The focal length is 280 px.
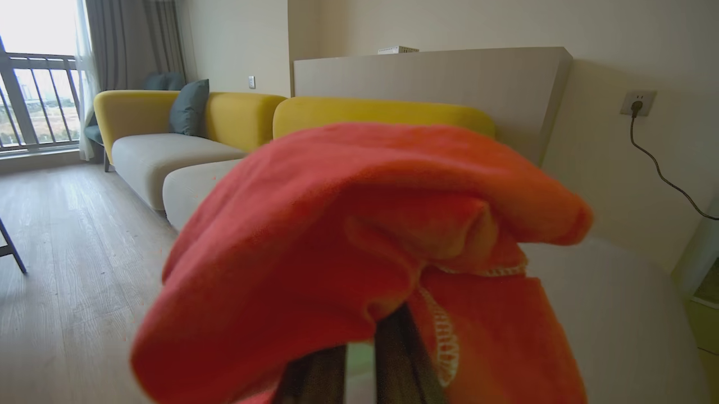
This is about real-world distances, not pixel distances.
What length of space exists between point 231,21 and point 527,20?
2070 mm

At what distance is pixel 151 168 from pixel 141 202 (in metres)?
0.541

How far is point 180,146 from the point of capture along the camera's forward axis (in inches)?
63.52

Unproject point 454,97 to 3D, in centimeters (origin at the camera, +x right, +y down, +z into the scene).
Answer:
(39.2, -42.6, 113.0)

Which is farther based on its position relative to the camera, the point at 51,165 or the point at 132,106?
the point at 51,165

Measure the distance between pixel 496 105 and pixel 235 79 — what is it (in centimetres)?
207.8

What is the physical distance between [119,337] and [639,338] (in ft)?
3.894

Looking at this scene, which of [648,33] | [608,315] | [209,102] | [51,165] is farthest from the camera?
[51,165]

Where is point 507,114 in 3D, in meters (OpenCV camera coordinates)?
(0.547, -0.320, 1.014)

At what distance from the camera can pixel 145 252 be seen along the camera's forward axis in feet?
3.965

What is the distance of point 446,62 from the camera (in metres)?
1.123

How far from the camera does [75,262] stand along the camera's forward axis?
1.129 metres

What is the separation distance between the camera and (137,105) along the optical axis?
207.4 centimetres

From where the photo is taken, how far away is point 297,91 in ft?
5.899

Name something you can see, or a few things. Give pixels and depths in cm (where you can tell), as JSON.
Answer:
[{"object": "seat", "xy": [612, 319], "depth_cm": 41.2}, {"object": "yellow-backed sofa", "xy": [235, 117], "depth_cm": 175.9}, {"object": "cable", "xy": [637, 103]}]

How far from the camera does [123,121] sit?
2.044 metres

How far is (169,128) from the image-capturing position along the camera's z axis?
2210 millimetres

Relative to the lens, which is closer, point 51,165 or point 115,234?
point 115,234
